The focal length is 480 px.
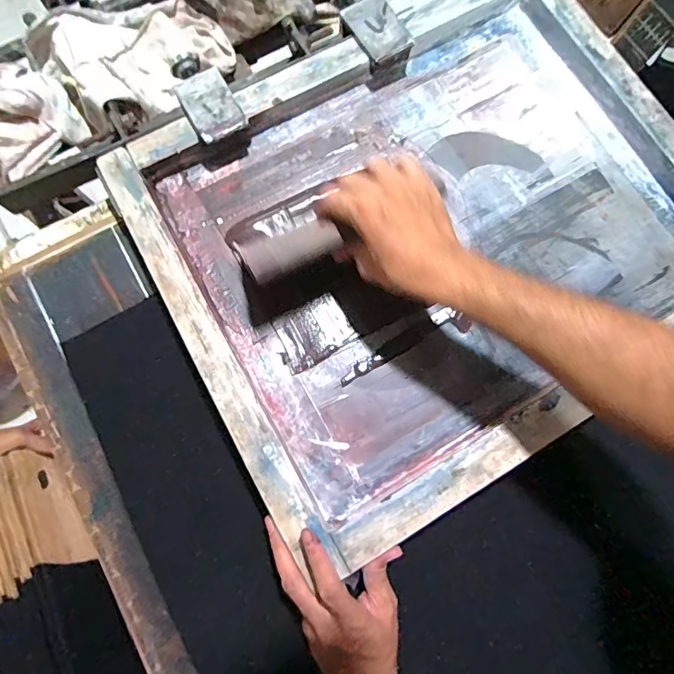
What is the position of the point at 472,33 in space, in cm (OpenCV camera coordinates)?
(16.7, -37.5, 54.9)

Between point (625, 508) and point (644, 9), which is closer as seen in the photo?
point (625, 508)

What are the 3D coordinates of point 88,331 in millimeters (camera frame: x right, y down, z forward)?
(-261, -9, 510)

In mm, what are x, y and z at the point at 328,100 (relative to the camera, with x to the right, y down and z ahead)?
(-10, -275, 525)

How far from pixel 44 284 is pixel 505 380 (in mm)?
490

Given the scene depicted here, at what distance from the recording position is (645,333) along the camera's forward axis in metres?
0.31

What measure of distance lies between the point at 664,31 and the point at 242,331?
4.098 feet

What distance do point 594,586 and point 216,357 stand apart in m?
0.46

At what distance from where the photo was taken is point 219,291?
1.633 ft

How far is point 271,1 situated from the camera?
1.678ft

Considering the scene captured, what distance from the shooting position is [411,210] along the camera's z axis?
0.37m

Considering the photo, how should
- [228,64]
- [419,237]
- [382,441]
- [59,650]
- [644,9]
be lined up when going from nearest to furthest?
1. [419,237]
2. [382,441]
3. [228,64]
4. [59,650]
5. [644,9]

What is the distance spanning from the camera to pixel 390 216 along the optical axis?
0.36m

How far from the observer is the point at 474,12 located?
529 mm

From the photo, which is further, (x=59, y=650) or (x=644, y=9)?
(x=644, y=9)

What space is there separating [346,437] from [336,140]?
32.5 cm

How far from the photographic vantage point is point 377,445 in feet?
1.55

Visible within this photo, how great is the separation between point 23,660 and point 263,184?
640 millimetres

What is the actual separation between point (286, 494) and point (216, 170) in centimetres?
34.4

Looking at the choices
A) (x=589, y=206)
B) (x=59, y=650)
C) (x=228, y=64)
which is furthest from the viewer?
(x=59, y=650)

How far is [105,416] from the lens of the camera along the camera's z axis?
505mm

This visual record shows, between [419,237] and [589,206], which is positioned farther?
[589,206]

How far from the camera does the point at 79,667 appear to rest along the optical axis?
66.0 cm
